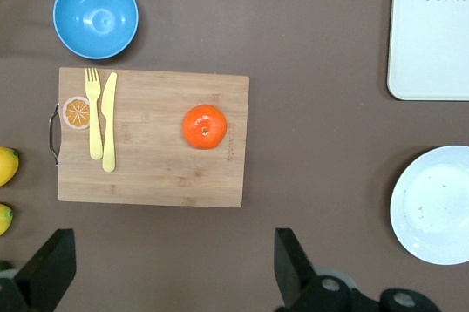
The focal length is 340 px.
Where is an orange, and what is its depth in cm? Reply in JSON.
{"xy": [205, 122], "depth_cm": 53.9}
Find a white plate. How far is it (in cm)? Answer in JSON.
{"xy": [431, 204], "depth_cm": 63.2}
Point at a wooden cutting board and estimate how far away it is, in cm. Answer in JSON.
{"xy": [160, 170], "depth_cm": 60.1}
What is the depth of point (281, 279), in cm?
13.7
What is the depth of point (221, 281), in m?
0.633
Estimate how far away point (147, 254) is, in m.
0.624
